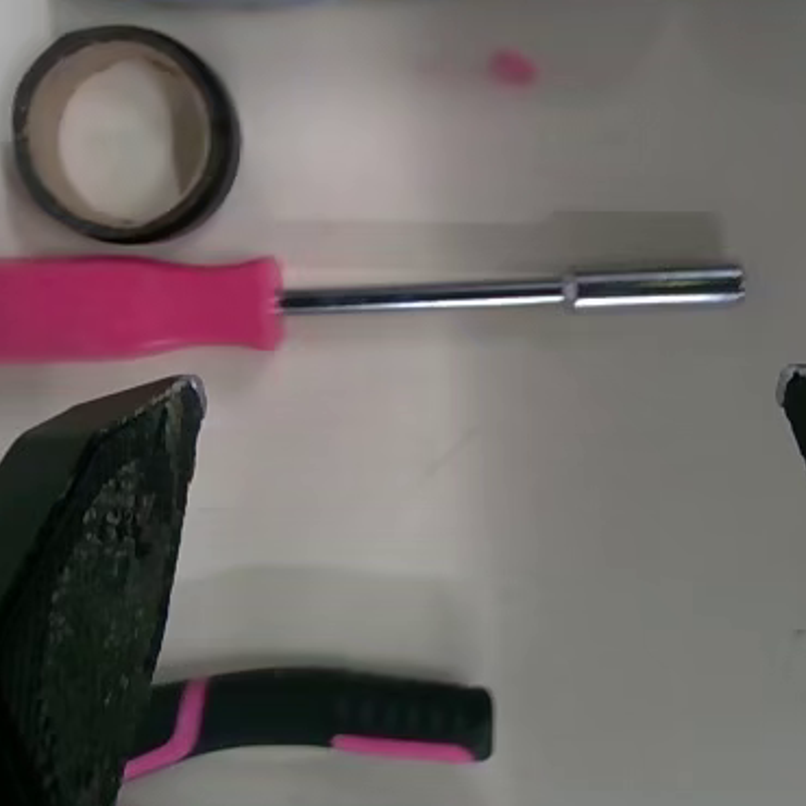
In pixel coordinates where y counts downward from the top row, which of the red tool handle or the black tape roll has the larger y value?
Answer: the red tool handle
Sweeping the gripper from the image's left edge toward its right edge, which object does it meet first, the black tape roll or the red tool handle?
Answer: the red tool handle
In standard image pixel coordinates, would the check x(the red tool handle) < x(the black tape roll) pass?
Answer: yes
